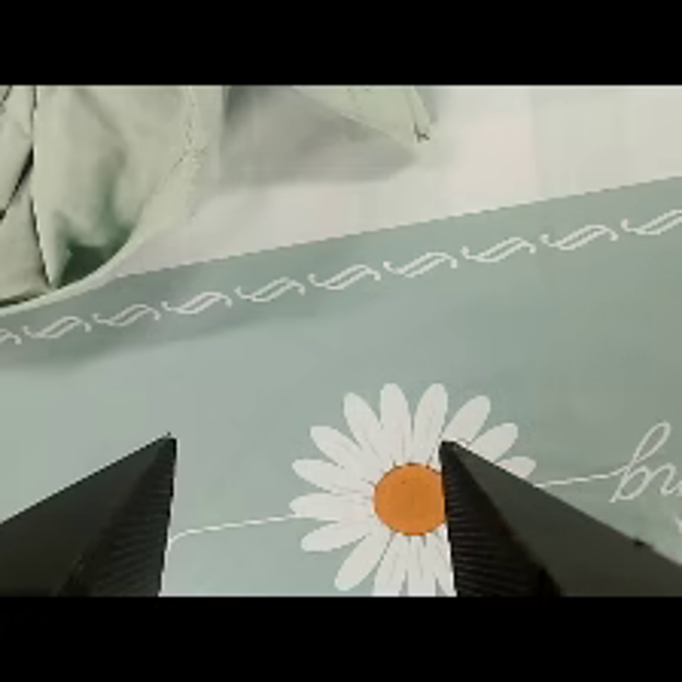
### Tell me how far it is between the spot at (576, 327) and the spot at (22, 275).
(a) 13.2 cm (b) 89.4 cm (c) 24.9 cm (d) 47.2 cm
(c)

### Let me know the depth of the spot at (281, 190).
(a) 32.3 cm (b) 18.1 cm (c) 103.4 cm (d) 57.8 cm
(a)

### Looking at this photo, what's the depth of the spot at (281, 522)?
(a) 55.9 cm (b) 86.7 cm (c) 36.0 cm
(c)

### Tell me how far it is between the spot at (254, 229) and the spot at (281, 190).
(a) 4.5 cm (b) 1.0 cm (c) 2.1 cm
(c)

### Give the depth of the spot at (254, 229) relative to the camera.
(a) 61.9 cm (b) 116.9 cm (c) 32.8 cm
(c)

